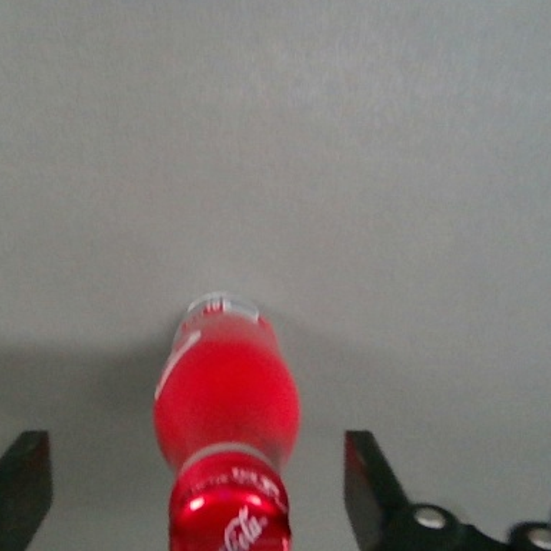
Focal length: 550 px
**Is the bottle at (226, 404) higher or lower than the gripper's aim point in the wrist camera, and by what distance? Round it.**
up 1 centimetre

**What's the hand-relative offset to the red cap at (229, 538)? Round it.**
right 1 centimetre, down 0 centimetres, back 4 centimetres

**Looking at the image, is the bottle at (226, 404) situated on the gripper's left or right?**
right

